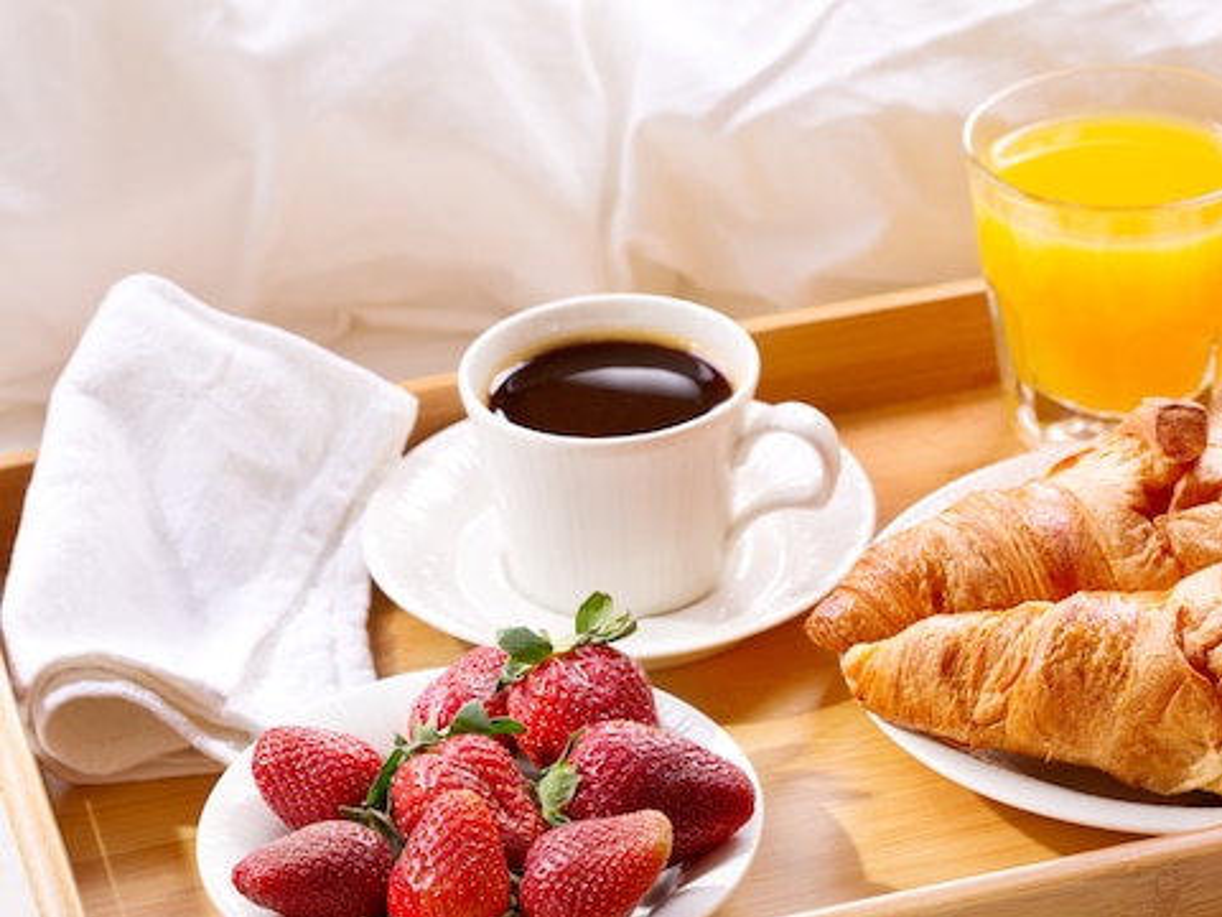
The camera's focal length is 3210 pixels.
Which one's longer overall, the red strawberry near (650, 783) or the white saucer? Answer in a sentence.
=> Physically, out of the white saucer and the red strawberry near (650, 783), the larger is the white saucer.
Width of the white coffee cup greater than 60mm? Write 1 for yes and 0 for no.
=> 1
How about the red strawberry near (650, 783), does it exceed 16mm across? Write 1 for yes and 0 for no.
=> 1
